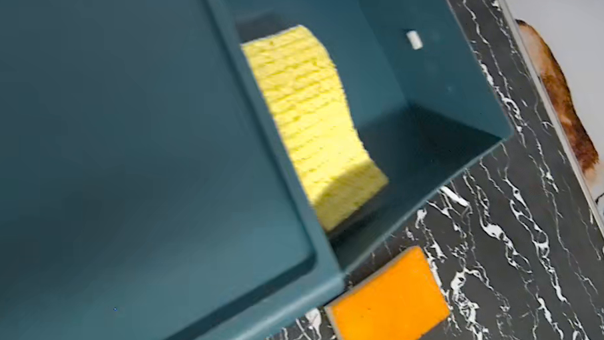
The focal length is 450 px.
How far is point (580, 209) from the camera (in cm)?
59.3
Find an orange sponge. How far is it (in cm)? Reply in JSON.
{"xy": [380, 318], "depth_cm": 41.0}
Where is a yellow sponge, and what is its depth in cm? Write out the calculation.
Location: (292, 65)
Opposite edges: (275, 34), (357, 208)
Apparent size = √((357 - 275)² + (208 - 34)²) = 192 px
Physical size ≈ 10.8 cm
Distance from the camera = focal length · physical size / apparent size = 450 · 10.8 / 192 = 25.3 cm
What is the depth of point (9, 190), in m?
0.144
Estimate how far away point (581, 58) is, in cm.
63.5
